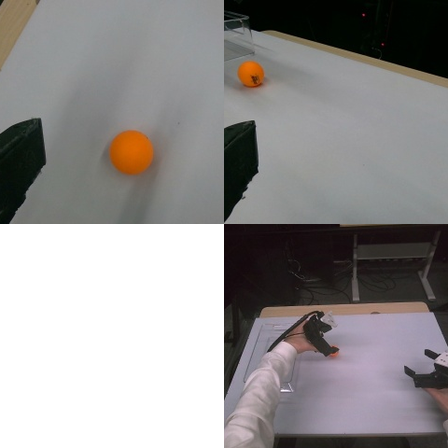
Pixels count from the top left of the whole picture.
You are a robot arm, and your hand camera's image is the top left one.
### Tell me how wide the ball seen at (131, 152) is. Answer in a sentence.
For the ball seen at (131, 152), the width is 4.0 centimeters.

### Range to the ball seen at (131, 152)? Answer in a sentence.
The ball seen at (131, 152) has a depth from the camera of 17.6 centimeters.

